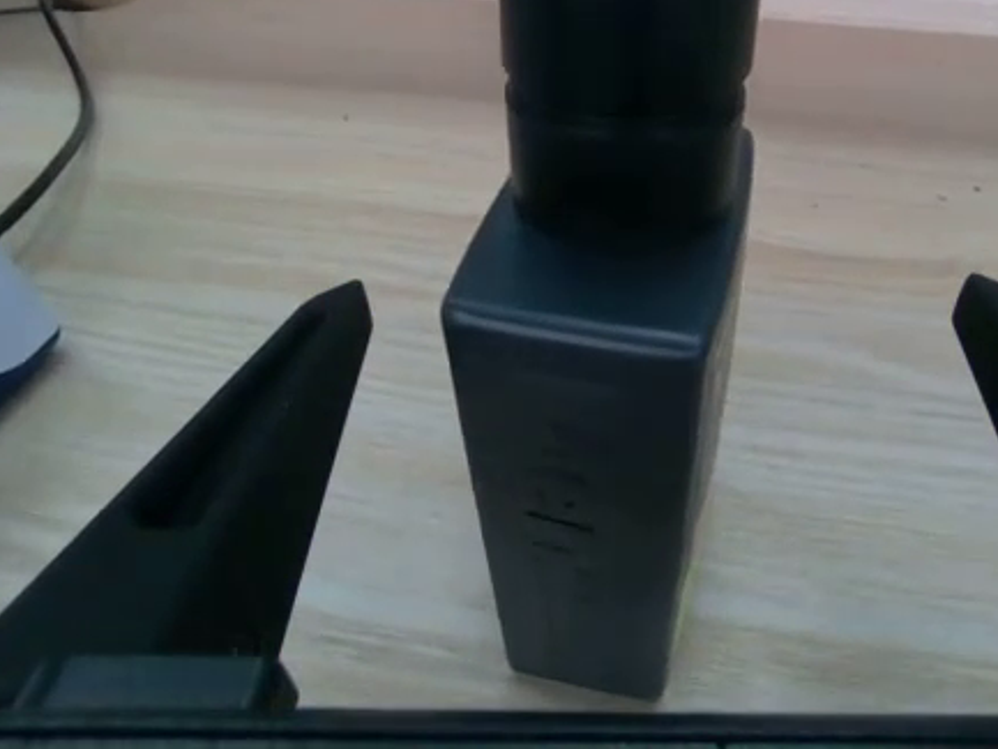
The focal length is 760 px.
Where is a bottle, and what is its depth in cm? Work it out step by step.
Location: (593, 296)
Opposite edges: (454, 276), (735, 314)
Span in the image = sqrt((735 - 454)^2 + (314 - 276)^2) = 284 px
Real span: about 3.6 cm
Distance from the camera = focal length * real span / span in the image = 760 * 3.6 / 284 = 9.6 cm
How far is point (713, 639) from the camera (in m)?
0.166
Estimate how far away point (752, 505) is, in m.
0.190
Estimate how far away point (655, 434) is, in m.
0.096
